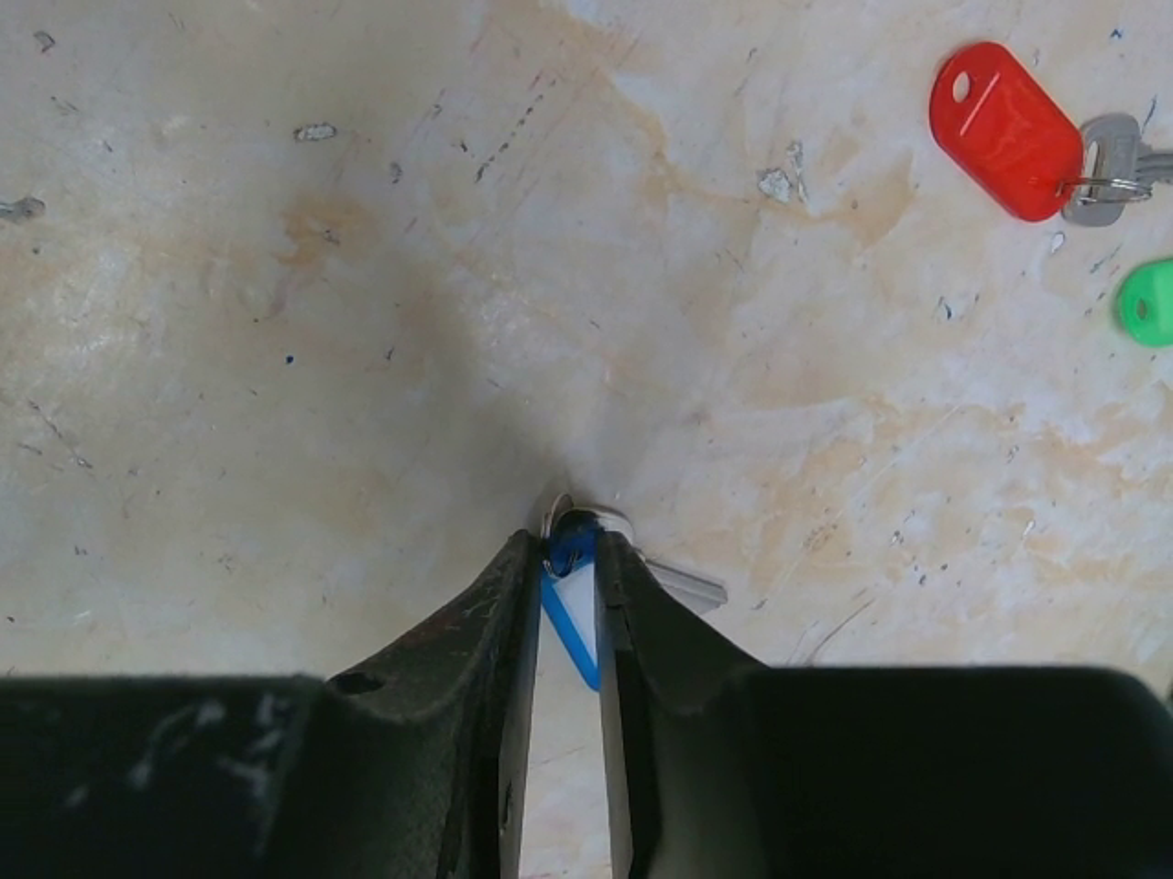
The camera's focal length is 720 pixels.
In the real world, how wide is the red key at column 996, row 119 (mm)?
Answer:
approx. 24 mm
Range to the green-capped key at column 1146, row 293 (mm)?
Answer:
approx. 187 mm
